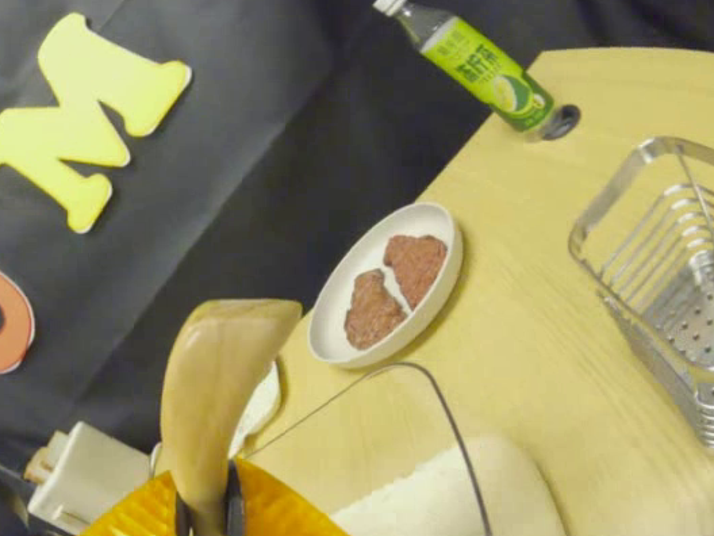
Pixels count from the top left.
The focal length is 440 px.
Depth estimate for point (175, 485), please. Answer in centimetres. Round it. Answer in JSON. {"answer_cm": 10}
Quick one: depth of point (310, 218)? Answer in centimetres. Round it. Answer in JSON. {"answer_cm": 65}
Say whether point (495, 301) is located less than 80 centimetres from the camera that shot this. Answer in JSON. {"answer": true}
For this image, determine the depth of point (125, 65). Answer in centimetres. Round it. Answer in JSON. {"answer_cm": 54}
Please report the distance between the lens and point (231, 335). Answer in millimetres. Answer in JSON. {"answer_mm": 90}
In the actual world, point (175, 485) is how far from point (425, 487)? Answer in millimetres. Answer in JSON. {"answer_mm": 204}
